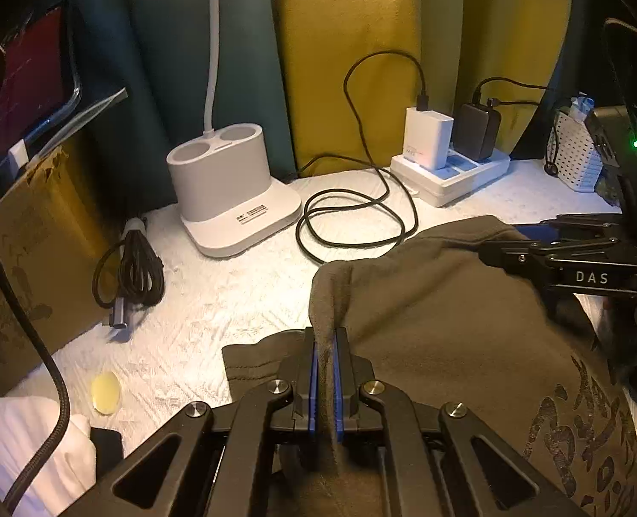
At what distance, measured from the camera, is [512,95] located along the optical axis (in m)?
0.232

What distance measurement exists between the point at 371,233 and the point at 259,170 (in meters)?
0.118

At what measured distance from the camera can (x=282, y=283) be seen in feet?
0.597

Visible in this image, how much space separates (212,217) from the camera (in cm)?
21.9

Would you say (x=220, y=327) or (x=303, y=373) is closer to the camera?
(x=303, y=373)

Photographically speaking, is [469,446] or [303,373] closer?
[469,446]

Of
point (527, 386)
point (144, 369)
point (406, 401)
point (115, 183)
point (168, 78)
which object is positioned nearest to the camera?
point (406, 401)

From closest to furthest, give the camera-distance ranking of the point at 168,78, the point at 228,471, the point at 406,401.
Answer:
the point at 228,471 → the point at 406,401 → the point at 168,78

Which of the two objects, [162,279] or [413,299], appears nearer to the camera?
[413,299]

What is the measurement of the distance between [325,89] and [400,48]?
0.275 feet

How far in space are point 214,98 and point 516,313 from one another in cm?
28.5

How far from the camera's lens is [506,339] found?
116 millimetres

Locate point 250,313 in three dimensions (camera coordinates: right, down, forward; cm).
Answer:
(-4.4, 3.5, 16.5)

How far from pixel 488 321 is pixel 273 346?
0.122 meters

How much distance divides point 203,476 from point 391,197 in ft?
0.845

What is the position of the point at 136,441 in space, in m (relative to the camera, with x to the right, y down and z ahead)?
(-0.110, 0.107, 0.099)

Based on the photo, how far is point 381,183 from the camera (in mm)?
268

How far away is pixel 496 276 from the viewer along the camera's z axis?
15.3 cm

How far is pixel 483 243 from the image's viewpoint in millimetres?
165

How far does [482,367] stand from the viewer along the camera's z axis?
0.108 meters

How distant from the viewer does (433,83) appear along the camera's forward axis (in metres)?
0.219

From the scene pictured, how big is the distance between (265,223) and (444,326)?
0.154m

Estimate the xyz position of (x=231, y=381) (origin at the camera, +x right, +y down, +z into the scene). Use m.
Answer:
(-0.043, 0.060, 0.114)
